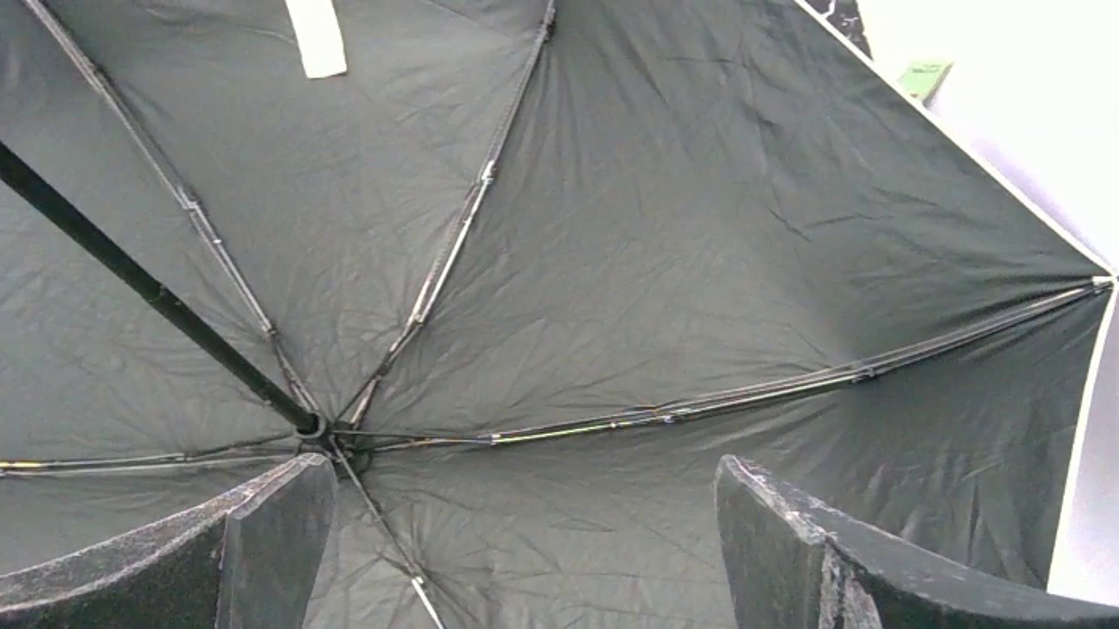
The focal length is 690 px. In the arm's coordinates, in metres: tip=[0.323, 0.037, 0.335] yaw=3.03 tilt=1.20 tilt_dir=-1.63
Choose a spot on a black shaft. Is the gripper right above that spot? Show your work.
Black shaft: pixel (5, 165)
Where the gripper would land: (601, 568)
Gap right in the picture ~ -0.153 m
Gap up in the picture ~ 0.094 m
Picture right, in the arm's axes = (cos(yaw), sin(yaw)) = (cos(3.03), sin(3.03)) = (-0.994, 0.111)
Picture up, in the arm's axes = (-sin(yaw), cos(yaw)) = (-0.111, -0.994)
Move = gap right * picture right + gap up * picture up = -0.153 * (-0.994, 0.111) + 0.094 * (-0.111, -0.994) = (0.142, -0.110) m
New position = tip + move = (0.323, 0.037) + (0.142, -0.110) = (0.465, -0.073) m
Length of the move = sqrt(0.142**2 + (-0.110)**2) = 0.180 m
Lined up (within 0.02 m)? 0.180 >= 0.02, so no
